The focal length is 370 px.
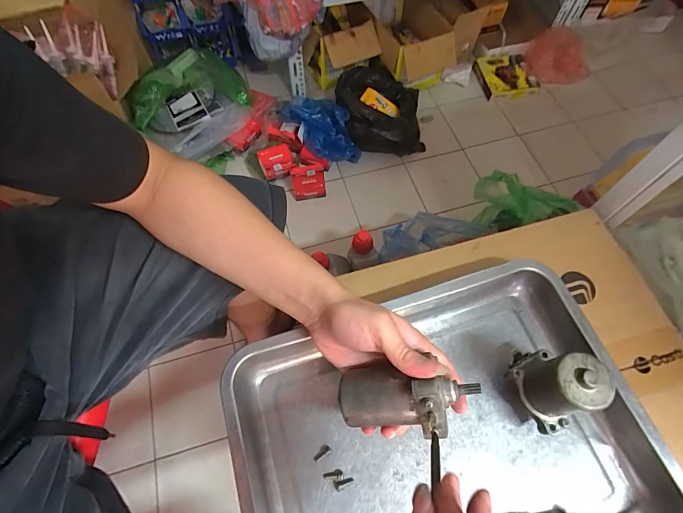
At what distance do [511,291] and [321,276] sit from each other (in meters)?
0.255

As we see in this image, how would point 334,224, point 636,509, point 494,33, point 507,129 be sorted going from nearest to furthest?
1. point 636,509
2. point 334,224
3. point 507,129
4. point 494,33

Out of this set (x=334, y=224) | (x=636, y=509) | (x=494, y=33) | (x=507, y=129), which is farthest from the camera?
(x=494, y=33)

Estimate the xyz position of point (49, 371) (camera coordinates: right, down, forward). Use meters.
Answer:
(-0.278, 0.109, 0.349)

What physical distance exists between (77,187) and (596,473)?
0.556 meters

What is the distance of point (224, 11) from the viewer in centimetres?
117.4

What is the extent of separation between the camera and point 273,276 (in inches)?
13.71

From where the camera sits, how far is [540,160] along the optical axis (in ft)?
3.740

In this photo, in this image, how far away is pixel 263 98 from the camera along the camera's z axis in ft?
3.753

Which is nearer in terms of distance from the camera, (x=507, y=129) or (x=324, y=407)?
(x=324, y=407)

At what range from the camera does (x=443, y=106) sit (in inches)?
48.36

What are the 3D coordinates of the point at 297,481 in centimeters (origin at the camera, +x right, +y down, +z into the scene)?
(-4.4, 22.5, 36.6)

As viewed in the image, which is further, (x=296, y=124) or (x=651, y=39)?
(x=651, y=39)

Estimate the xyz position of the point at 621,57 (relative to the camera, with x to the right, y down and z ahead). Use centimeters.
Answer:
(102.4, -72.9, 134.1)

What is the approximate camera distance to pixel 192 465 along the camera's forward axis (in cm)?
77.4

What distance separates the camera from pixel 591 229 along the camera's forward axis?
0.497m

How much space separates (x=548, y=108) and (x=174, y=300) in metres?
1.297

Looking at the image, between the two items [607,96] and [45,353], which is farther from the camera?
[607,96]

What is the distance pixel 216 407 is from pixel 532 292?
0.701 metres

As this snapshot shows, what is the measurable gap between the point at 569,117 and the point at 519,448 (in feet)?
3.942

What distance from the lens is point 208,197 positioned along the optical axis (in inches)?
14.01

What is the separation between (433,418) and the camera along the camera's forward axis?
0.281 m

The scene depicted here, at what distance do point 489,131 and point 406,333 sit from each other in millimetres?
1064
